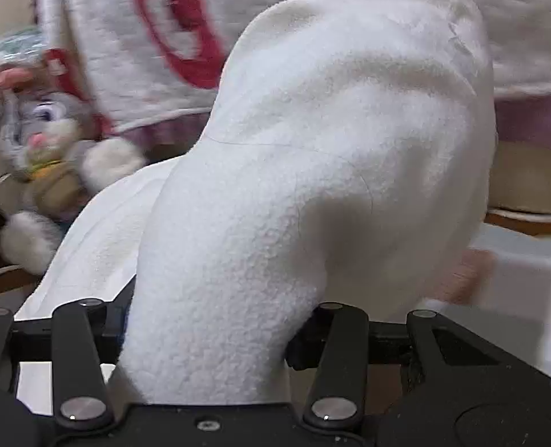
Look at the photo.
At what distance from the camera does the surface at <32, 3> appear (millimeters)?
921 millimeters
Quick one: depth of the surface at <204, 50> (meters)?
0.526 meters
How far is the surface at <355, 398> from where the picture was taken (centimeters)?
6.8 centimeters
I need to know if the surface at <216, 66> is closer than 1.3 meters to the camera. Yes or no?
Yes
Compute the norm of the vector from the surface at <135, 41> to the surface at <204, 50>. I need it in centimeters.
17.6 centimeters
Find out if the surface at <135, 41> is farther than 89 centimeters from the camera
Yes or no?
No
